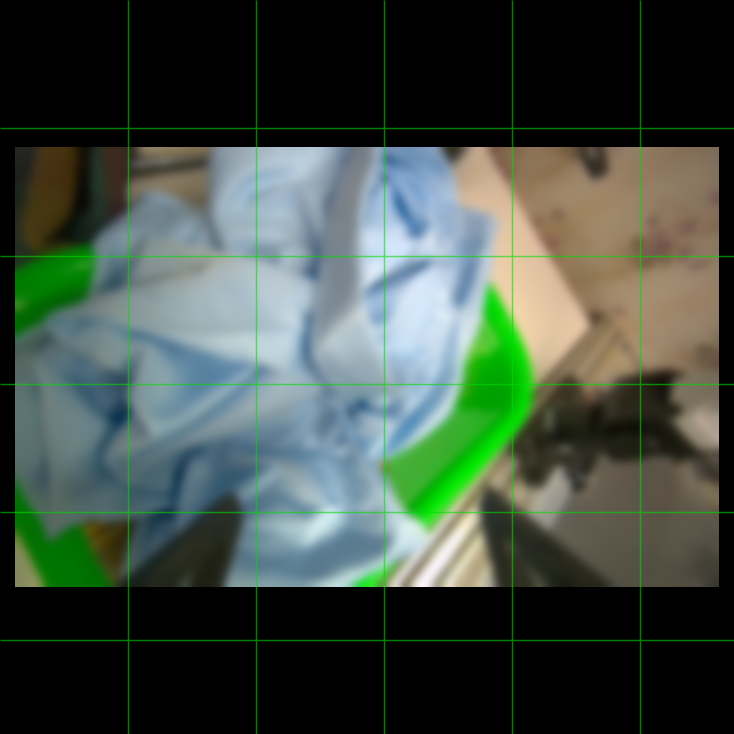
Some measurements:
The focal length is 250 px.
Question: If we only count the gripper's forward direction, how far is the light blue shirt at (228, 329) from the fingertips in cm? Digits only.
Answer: 6.4

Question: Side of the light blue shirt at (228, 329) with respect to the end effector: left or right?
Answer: left

